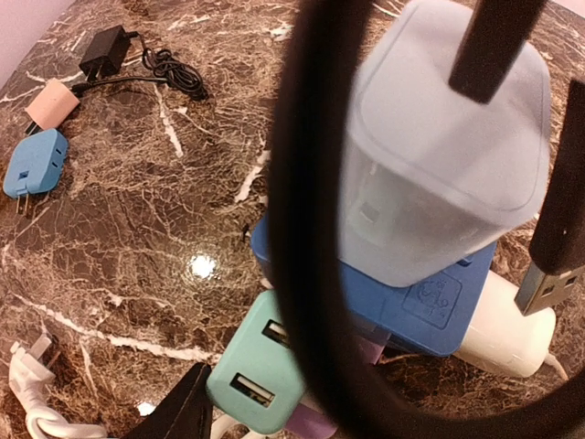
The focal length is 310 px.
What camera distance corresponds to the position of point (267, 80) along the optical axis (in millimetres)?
214

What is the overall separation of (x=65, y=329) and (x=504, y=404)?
272 mm

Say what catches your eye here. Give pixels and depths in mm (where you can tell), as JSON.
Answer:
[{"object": "teal USB charger", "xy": [260, 366], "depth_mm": 79}, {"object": "light blue plug", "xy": [35, 165], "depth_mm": 197}, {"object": "pale grey-blue charger plug", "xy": [448, 165], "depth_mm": 32}, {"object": "blue socket block", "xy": [420, 315], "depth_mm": 66}, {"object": "loose USB plug", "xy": [547, 279]}, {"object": "black cable", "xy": [315, 229]}]

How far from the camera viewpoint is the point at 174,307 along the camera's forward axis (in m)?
0.164

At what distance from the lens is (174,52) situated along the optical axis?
0.241 meters

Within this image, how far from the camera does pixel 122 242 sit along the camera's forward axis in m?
0.181

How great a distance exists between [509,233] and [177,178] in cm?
21.2

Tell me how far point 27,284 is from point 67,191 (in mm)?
79

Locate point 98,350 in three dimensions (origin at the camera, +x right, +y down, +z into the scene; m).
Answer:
(-0.114, 0.080, 0.159)

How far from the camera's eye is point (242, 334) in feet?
0.273

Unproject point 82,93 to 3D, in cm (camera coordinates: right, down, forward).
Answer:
(-19.3, -12.2, 24.2)

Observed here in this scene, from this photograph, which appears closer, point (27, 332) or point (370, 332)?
point (370, 332)

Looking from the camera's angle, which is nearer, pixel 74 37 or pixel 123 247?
pixel 123 247

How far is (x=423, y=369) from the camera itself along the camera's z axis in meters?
0.139

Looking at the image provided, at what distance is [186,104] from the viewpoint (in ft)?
0.704

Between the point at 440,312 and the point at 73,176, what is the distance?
0.253 m

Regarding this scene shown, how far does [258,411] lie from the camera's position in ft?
0.248

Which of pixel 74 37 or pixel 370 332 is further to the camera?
pixel 74 37
